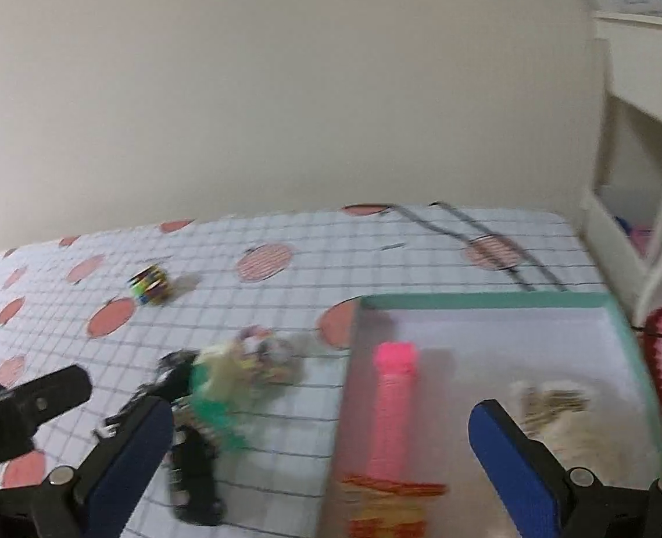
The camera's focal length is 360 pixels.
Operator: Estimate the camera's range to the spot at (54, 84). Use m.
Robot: 0.410 metres
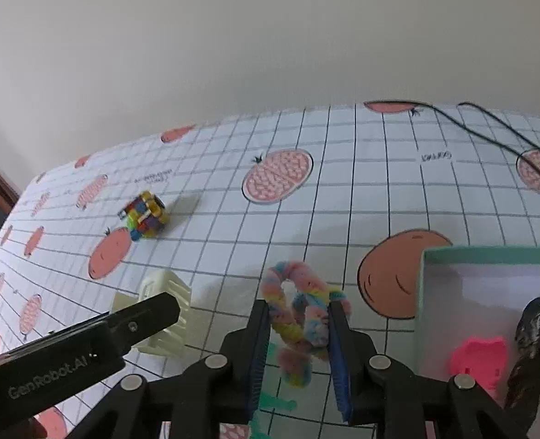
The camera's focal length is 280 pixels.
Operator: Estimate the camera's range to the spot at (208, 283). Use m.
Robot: 0.208 metres
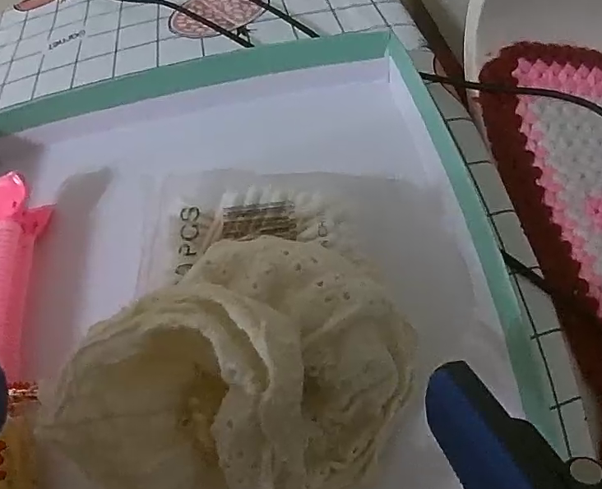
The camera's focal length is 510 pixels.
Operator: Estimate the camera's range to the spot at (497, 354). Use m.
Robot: 0.173 metres
